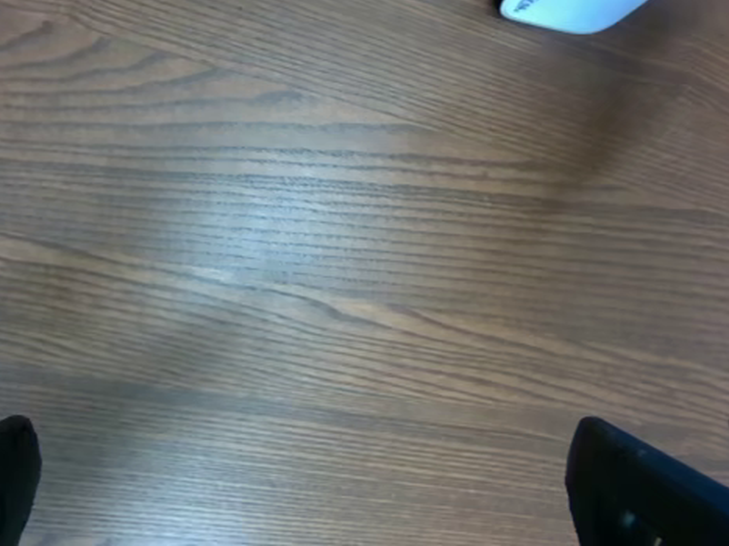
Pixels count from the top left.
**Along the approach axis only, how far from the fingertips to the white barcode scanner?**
29.9cm

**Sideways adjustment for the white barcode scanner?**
right by 18.4cm

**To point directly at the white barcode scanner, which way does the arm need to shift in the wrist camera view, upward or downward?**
up

